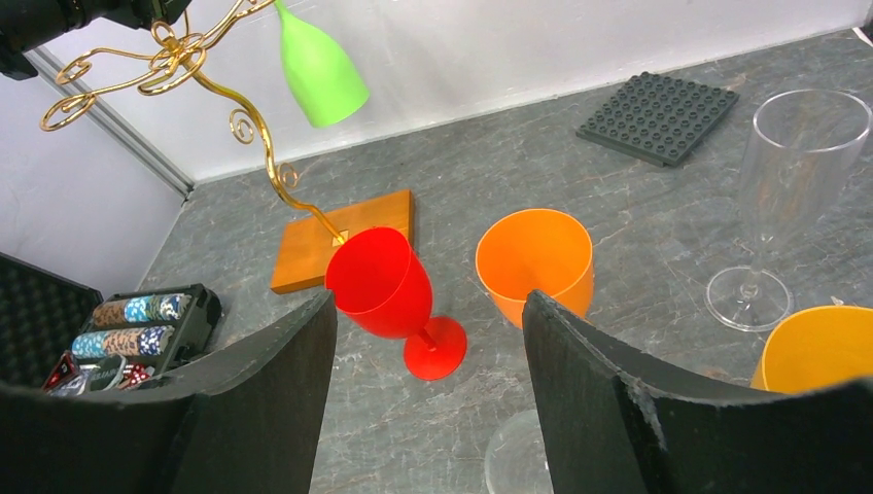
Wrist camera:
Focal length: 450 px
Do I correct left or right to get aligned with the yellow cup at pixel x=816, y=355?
right

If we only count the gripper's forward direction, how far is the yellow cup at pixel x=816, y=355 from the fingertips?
30 mm

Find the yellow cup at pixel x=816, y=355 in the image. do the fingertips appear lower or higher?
higher

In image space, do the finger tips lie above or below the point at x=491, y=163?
below

